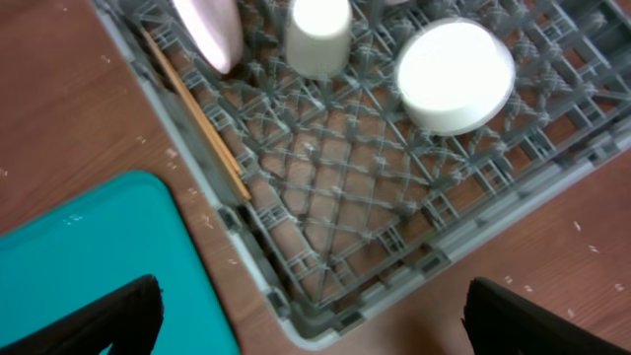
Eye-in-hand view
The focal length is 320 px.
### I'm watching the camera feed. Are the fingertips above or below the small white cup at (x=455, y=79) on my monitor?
below

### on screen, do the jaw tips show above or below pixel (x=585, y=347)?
above

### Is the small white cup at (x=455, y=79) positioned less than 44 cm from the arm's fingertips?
yes

